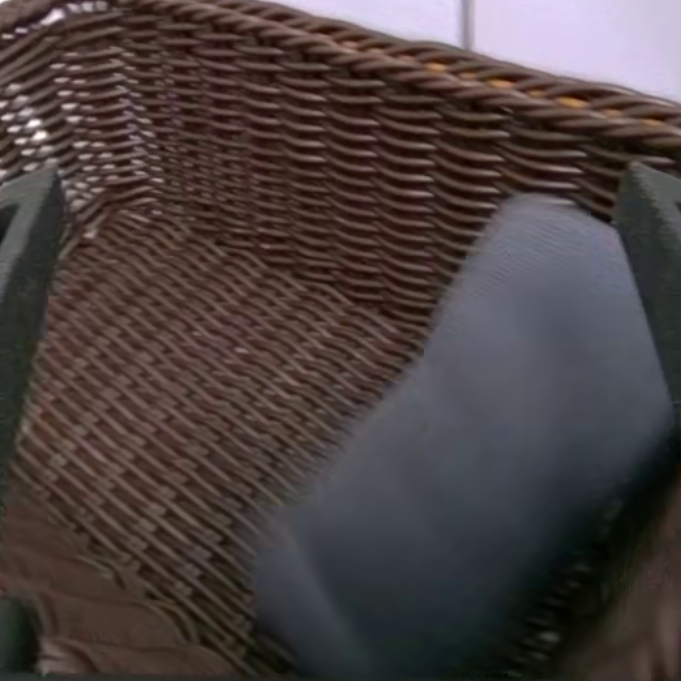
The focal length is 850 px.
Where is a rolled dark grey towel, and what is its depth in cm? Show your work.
Pixel: (505, 406)
Endpoints: (385, 393), (585, 544)
Apparent size = √((585 − 385)² + (544 − 393)²) = 251 px
Physical size ≈ 6.0 cm
Distance from the camera = focal length × physical size ÷ apparent size = 850 × 6.0 ÷ 251 = 20.3 cm
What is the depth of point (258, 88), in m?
0.292
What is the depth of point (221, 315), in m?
0.316
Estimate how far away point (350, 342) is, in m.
0.298
